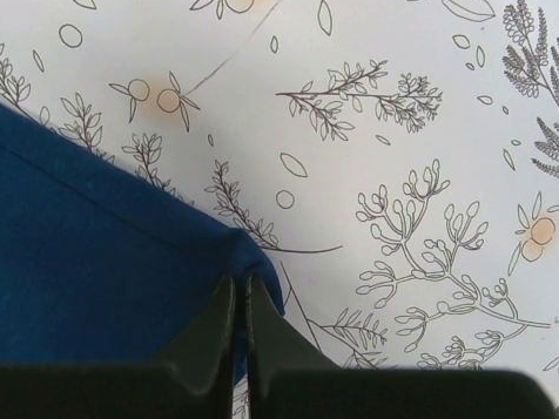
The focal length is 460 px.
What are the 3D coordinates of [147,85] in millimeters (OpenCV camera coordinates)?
(-39, -36, 134)

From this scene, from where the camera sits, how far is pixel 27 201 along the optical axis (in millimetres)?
129

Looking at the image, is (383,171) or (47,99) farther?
(383,171)

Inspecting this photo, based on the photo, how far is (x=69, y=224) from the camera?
0.134m

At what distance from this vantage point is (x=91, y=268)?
0.138m

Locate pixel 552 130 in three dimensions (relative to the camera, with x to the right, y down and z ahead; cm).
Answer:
(9.8, -2.8, 17.3)

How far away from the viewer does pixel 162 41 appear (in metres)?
0.132

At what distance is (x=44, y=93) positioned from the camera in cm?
12.7

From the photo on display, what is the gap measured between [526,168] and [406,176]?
0.156 ft

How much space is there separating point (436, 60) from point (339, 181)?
0.164ft

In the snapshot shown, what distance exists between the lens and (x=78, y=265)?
0.450 ft

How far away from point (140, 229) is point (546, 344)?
6.66 inches

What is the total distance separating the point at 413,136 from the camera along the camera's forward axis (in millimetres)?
159

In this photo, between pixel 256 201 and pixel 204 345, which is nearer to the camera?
pixel 204 345

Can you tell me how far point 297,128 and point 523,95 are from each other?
82 mm

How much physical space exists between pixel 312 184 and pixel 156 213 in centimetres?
5.1

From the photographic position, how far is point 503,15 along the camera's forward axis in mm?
158

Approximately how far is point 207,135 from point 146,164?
0.068 feet

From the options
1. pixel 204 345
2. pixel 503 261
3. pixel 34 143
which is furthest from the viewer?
pixel 503 261

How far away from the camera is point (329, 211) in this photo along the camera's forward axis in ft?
0.515

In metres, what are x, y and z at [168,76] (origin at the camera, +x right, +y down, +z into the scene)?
(-0.033, -0.039, 0.135)

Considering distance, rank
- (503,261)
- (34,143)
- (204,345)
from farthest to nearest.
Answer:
(503,261) → (34,143) → (204,345)
